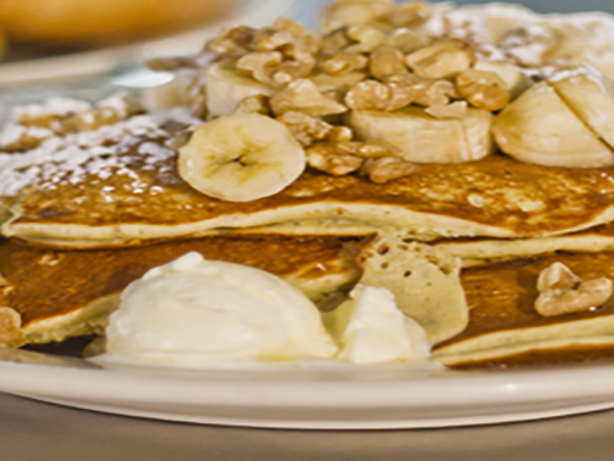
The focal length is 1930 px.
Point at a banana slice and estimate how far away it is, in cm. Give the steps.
Position in the image: (427, 134)
Endpoints: (348, 124), (491, 141)
Size in the image = sqrt((491 - 348)**2 + (141 - 124)**2) = 144 px
Physical size ~ 3.2 cm
Distance = focal length * physical size / size in the image = 1930 * 3.2 / 144 = 42.9 cm
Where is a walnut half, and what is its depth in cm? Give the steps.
Position in the image: (569, 291)
Endpoints: (536, 287), (613, 292)
Size in the image = sqrt((613 - 536)**2 + (292 - 287)**2) = 77 px
Physical size ~ 1.5 cm
Distance = focal length * physical size / size in the image = 1930 * 1.5 / 77 = 37.6 cm
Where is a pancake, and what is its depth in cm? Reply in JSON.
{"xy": [407, 203], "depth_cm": 40.8}
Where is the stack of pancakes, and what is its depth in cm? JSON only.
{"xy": [376, 237], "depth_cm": 40.3}
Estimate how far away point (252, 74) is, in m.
0.439
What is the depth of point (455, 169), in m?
0.424
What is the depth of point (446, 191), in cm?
41.5
